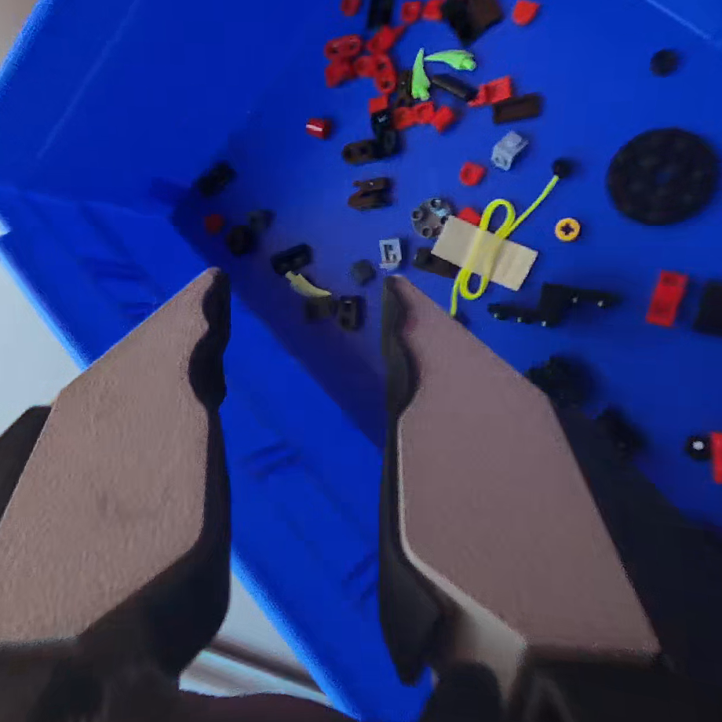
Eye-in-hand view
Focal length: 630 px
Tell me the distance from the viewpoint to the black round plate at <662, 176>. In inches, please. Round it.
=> 9
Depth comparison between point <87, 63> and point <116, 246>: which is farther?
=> point <116, 246>
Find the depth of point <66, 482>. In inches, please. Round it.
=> 3
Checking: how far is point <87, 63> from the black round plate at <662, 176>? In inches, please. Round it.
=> 8
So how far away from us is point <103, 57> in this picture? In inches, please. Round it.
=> 8
